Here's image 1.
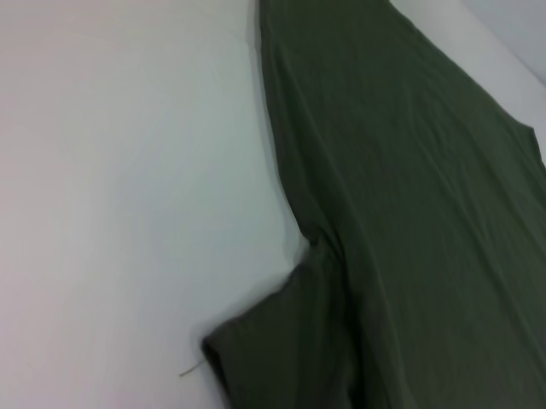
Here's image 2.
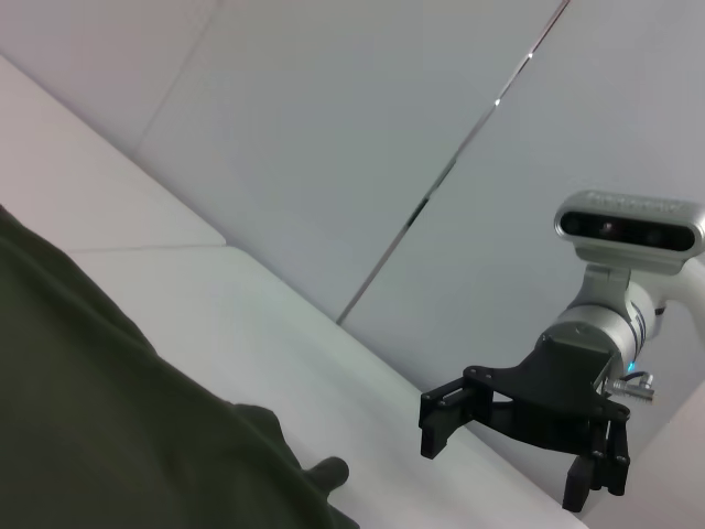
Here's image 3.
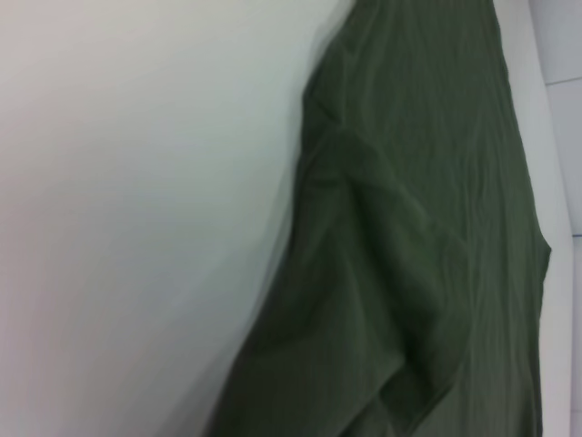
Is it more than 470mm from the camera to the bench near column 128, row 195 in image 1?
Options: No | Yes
No
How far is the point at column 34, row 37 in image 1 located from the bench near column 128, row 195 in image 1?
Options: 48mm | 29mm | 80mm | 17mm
80mm
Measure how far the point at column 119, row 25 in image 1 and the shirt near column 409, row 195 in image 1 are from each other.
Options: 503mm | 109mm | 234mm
234mm
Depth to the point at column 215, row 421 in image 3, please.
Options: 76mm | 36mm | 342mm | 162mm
162mm
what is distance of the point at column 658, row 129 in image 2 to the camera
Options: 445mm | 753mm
753mm
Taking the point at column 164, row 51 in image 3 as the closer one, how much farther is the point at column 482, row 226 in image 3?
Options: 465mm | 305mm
305mm
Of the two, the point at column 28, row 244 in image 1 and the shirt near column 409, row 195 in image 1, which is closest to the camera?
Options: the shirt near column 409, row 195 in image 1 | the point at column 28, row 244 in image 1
the point at column 28, row 244 in image 1
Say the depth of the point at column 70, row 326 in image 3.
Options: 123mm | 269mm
123mm
